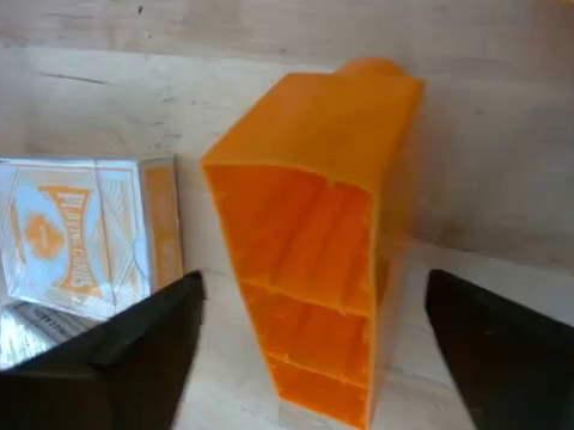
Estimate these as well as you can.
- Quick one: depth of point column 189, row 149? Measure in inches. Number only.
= 5.3
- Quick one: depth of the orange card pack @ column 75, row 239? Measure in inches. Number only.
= 5.6
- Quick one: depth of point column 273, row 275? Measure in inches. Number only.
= 3.2
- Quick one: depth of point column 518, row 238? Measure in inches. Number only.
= 3.9
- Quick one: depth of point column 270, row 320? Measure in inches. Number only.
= 3.7
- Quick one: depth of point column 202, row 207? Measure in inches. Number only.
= 5.4
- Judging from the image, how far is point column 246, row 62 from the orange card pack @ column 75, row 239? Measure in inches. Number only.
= 3.5
